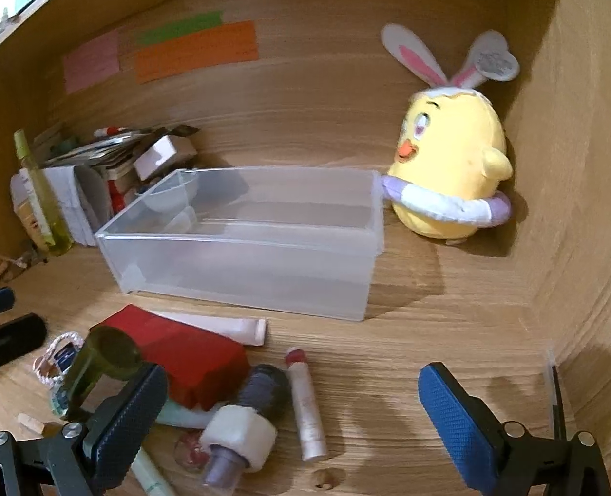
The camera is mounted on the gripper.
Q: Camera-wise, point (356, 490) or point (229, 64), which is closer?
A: point (356, 490)
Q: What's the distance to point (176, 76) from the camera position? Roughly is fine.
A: 38 centimeters
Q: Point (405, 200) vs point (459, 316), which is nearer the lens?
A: point (459, 316)
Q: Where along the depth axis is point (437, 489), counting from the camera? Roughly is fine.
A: 12 centimeters
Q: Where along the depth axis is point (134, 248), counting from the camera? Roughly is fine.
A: 24 centimeters
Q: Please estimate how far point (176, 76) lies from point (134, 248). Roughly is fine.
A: 31 centimeters
